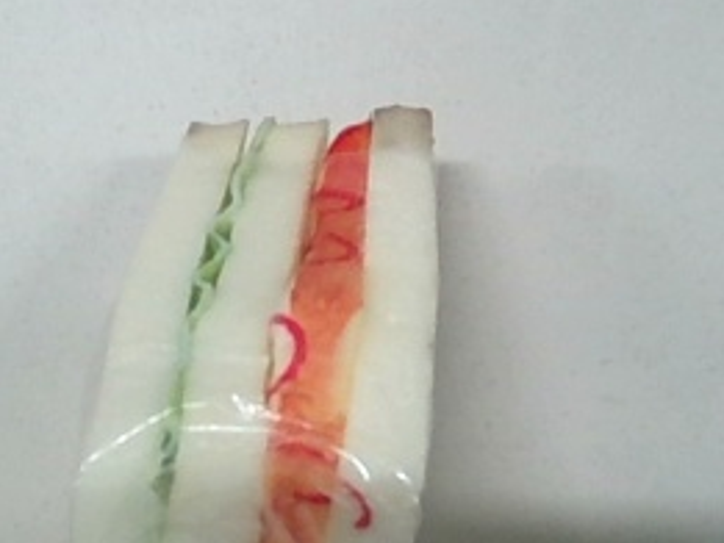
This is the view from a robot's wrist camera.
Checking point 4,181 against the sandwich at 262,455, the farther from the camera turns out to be point 4,181.
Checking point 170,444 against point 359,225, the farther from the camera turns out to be point 359,225.
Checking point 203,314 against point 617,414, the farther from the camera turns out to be point 617,414.
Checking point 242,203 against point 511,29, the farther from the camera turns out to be point 511,29.
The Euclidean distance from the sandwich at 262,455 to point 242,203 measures 5.7 cm.
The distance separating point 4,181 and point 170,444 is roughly 11.1 cm.
